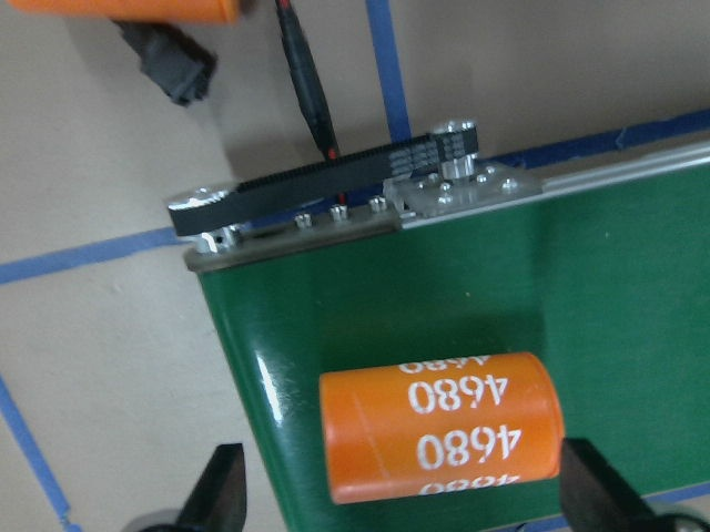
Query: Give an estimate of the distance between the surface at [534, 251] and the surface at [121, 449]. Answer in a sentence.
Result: The distance is about 25.4 cm.
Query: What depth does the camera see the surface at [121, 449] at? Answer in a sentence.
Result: It's 29.7 cm away.
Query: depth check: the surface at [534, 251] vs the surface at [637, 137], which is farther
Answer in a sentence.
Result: The surface at [637, 137] lies farther out.
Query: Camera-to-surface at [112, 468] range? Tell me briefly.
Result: 30.1 cm, roughly.
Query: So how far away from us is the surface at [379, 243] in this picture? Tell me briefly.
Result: Estimated at 18.8 cm.
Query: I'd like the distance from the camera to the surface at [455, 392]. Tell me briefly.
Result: Estimated at 18.3 cm.
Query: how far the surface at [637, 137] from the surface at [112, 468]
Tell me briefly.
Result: approx 33.8 cm
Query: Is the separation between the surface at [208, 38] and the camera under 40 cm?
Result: yes
